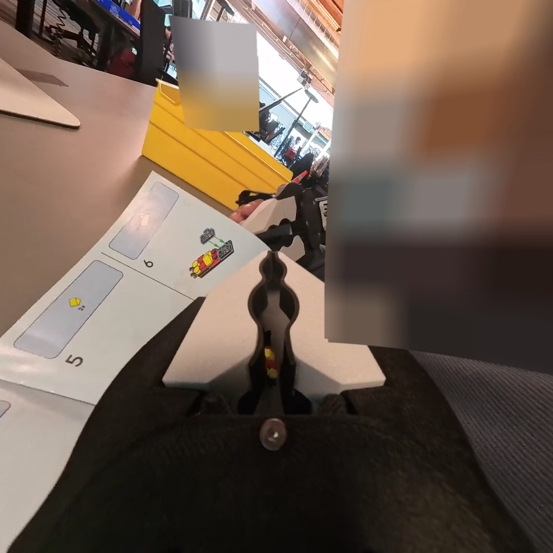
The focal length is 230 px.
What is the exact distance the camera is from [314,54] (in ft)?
15.252

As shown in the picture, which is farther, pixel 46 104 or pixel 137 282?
pixel 46 104

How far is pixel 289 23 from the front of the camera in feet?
14.657

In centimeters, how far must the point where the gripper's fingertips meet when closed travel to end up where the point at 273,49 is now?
660.5

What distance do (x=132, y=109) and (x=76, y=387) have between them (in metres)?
0.625

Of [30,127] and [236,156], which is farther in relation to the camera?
[236,156]

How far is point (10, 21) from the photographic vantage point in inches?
88.16

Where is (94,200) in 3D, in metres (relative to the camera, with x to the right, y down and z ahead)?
(-0.171, -0.071, 0.218)

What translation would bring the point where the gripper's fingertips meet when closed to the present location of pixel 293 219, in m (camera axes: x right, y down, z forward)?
(0.018, -0.046, 0.095)

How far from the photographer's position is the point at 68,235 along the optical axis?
173mm

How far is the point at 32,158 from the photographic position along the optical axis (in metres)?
0.209

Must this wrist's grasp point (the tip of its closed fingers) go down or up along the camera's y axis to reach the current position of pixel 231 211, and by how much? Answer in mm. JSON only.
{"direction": "up", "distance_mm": 104}

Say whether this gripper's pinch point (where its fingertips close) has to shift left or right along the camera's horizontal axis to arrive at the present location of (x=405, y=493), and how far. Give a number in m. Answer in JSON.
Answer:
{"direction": "right", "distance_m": 0.023}

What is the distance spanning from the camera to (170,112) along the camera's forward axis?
12.79 inches

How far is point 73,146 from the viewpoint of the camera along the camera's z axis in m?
0.263

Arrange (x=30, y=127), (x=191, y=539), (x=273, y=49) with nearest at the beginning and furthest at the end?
1. (x=191, y=539)
2. (x=30, y=127)
3. (x=273, y=49)

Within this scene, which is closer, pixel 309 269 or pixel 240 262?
pixel 240 262

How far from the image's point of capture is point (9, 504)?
2.93 inches

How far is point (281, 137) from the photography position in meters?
4.923

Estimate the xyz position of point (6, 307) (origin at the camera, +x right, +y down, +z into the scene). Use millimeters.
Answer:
(-137, 16, 118)

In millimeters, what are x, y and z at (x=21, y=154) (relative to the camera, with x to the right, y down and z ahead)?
(-224, -107, 204)

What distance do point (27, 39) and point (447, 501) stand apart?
0.768m

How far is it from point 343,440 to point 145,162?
42.2 cm

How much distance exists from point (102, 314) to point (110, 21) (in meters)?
4.305

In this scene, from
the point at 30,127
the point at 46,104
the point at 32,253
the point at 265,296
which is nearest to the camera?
the point at 265,296

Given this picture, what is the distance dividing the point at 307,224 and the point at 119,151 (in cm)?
28.5

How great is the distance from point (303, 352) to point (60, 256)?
17.9cm
